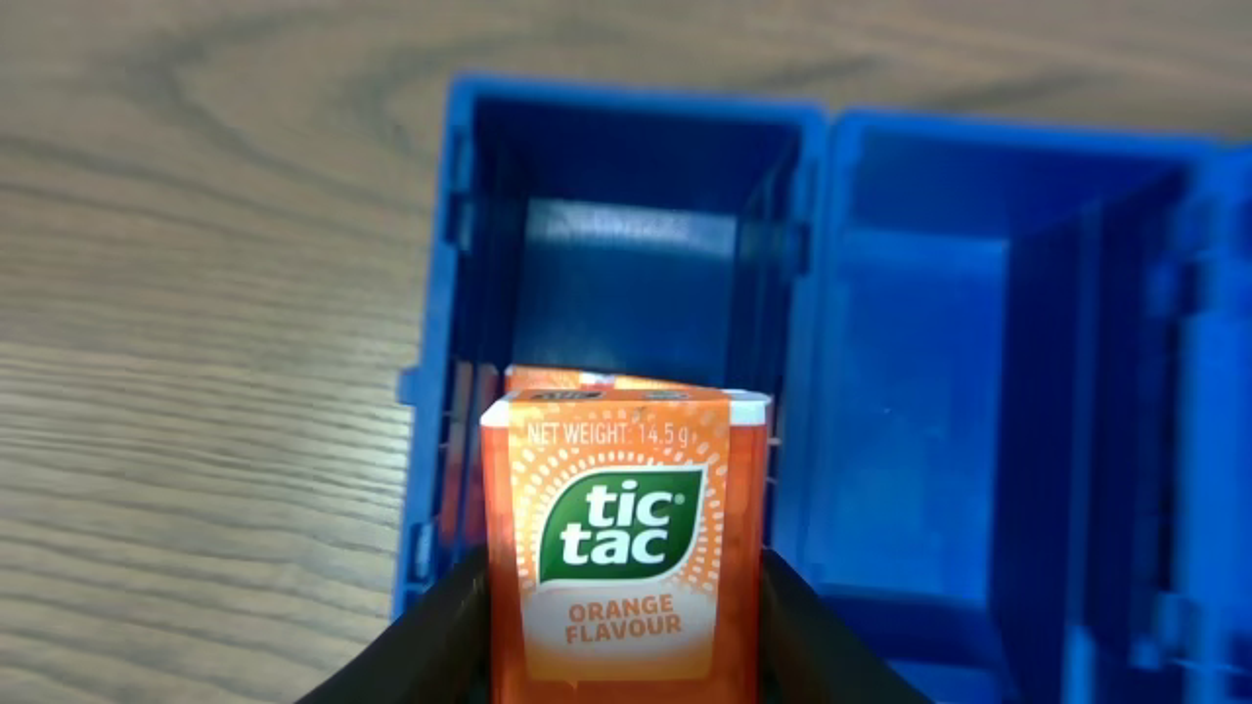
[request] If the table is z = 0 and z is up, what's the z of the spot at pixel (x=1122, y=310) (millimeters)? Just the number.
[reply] 55
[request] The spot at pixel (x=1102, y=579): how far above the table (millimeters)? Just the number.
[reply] 49
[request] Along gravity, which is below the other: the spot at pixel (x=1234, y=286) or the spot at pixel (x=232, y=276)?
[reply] spot at pixel (x=232, y=276)
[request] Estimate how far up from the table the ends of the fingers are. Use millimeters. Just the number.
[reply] 143
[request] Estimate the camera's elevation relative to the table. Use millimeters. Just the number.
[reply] 242
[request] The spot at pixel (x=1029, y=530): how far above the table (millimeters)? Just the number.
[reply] 21
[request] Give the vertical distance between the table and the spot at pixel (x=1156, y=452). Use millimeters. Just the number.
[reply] 67
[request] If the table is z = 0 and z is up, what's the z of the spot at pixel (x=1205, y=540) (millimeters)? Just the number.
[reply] 84
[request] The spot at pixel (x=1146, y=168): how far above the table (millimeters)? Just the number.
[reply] 77
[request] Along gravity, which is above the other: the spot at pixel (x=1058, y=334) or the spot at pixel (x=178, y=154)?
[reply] spot at pixel (x=1058, y=334)
